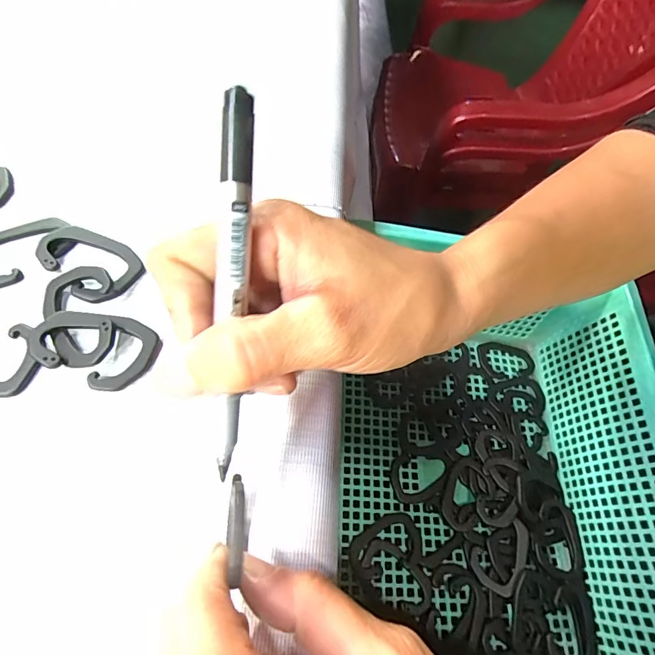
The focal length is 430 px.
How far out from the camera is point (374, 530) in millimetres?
303

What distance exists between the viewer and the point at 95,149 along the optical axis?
1364 mm

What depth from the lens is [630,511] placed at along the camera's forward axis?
0.923ft

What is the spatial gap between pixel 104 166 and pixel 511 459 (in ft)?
4.93

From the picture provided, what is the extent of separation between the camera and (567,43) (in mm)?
857

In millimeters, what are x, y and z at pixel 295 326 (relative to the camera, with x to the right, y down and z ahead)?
(-9, 0, 123)

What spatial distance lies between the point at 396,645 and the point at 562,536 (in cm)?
26.8

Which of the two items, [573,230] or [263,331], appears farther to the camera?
[573,230]

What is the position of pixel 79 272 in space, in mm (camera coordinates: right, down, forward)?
(-120, -27, 206)

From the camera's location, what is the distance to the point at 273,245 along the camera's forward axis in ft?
0.45

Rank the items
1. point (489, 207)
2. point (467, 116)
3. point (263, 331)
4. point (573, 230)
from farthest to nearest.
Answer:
point (489, 207) → point (467, 116) → point (573, 230) → point (263, 331)

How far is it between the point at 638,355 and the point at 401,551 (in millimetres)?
215

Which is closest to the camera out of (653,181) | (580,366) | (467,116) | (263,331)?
(263,331)

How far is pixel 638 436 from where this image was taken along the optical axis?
289 millimetres

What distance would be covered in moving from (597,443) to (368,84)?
5.155 feet

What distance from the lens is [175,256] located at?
0.13 metres

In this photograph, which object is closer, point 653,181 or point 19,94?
point 653,181

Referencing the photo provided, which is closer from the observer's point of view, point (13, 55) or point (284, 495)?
point (284, 495)

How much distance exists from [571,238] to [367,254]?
0.11m

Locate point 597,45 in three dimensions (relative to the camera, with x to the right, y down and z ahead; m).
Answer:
(0.518, -0.542, 0.822)

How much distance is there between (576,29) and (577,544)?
95.3 cm

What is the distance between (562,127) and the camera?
648mm

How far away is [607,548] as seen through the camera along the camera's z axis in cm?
29.3
